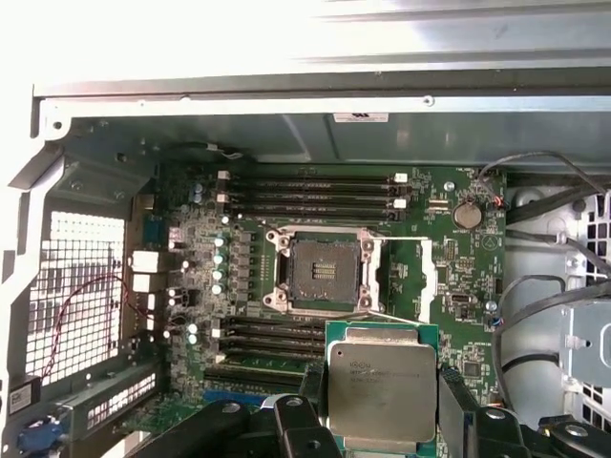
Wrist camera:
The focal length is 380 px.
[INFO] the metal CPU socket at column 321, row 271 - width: 3.3 inches
